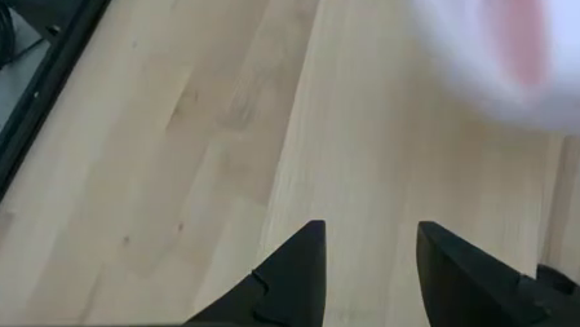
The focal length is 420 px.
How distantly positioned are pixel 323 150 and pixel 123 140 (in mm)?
248

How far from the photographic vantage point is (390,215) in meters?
0.283

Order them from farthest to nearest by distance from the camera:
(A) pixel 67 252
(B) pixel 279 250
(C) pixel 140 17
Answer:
(C) pixel 140 17, (A) pixel 67 252, (B) pixel 279 250

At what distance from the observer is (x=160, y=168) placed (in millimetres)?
442

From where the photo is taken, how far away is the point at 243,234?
0.427m

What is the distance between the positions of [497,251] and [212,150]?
0.292 metres

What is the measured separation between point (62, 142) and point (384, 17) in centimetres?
33.8

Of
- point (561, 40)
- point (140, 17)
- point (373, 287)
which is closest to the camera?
point (561, 40)

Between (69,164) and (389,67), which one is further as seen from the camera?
(69,164)

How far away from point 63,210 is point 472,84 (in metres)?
0.396

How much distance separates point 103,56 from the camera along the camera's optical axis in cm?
47.0

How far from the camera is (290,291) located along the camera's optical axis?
68 mm

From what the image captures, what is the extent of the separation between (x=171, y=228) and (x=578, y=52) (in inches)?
14.68

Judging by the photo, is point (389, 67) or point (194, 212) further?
point (194, 212)

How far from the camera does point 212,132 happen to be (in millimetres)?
452

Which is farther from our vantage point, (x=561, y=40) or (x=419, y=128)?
(x=419, y=128)

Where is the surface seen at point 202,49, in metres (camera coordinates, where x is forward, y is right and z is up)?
(0.475, -0.095, 0.125)

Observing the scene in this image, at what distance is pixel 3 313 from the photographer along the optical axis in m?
0.407

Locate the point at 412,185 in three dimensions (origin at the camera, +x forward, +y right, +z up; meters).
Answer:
(0.287, 0.087, -0.016)

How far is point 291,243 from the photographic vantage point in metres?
0.091

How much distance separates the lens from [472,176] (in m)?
0.290

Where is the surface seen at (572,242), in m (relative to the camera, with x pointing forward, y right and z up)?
(0.429, 0.316, -0.088)

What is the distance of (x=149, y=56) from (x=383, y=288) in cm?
35.3
